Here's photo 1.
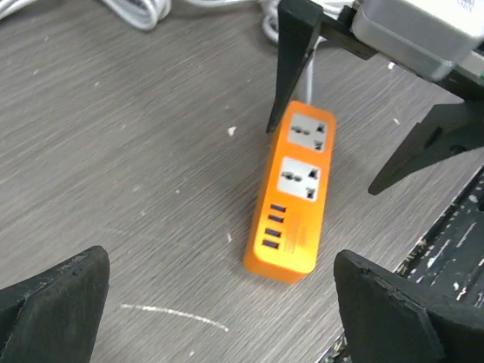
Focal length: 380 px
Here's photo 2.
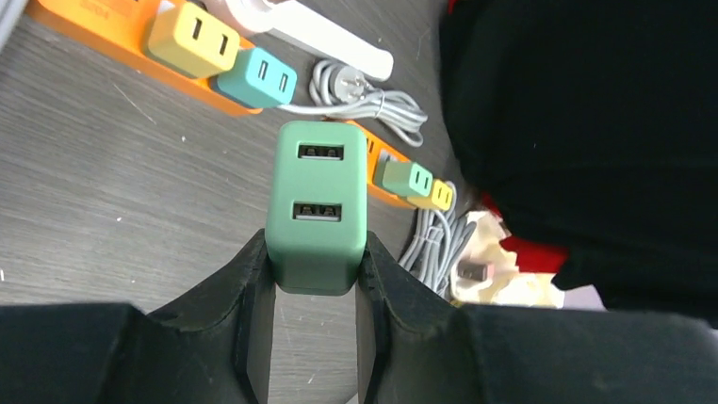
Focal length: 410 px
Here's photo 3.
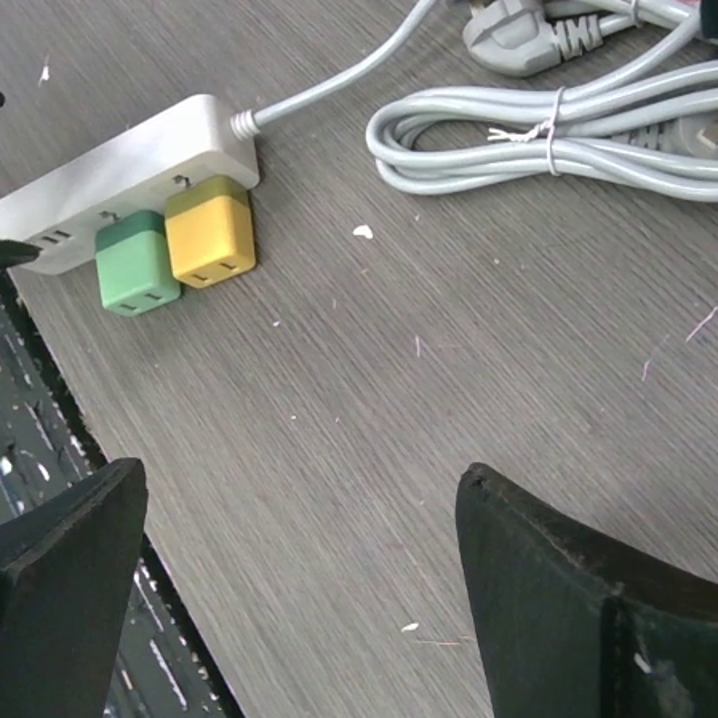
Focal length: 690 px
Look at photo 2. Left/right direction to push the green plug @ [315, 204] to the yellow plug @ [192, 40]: left.
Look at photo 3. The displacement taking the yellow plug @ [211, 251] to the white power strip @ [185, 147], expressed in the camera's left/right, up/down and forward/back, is 1.2 cm to the left, 4.8 cm up and 1.2 cm back.
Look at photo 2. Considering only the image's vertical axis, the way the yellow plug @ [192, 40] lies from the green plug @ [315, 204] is up.
